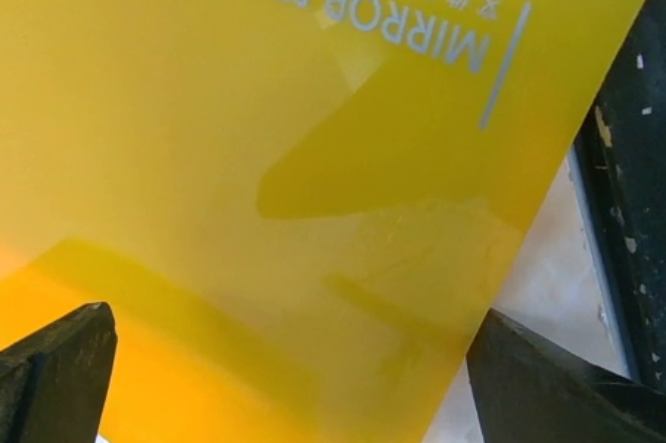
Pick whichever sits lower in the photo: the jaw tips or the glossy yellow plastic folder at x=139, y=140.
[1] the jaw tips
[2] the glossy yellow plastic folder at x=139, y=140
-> 1
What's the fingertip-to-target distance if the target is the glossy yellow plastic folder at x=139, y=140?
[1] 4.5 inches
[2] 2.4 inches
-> 2
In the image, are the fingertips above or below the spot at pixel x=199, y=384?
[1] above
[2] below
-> 1
